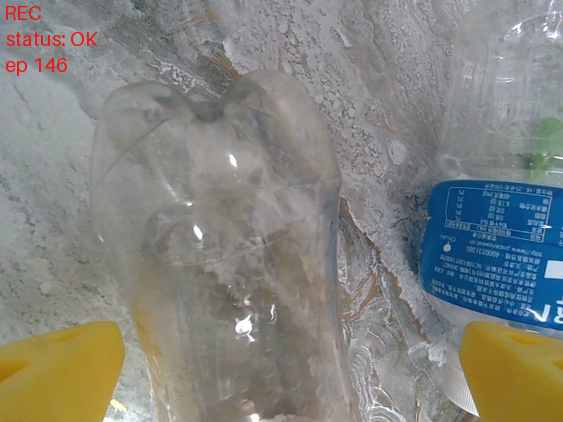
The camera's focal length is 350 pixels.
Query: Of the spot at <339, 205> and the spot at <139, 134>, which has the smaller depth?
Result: the spot at <139, 134>
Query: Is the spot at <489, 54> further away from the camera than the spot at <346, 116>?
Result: yep
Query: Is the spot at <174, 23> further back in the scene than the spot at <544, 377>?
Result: yep
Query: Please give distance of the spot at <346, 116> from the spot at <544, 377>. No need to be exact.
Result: 107 millimeters
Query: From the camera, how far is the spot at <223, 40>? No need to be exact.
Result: 119 millimeters
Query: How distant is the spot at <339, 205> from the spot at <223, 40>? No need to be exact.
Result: 76 millimeters
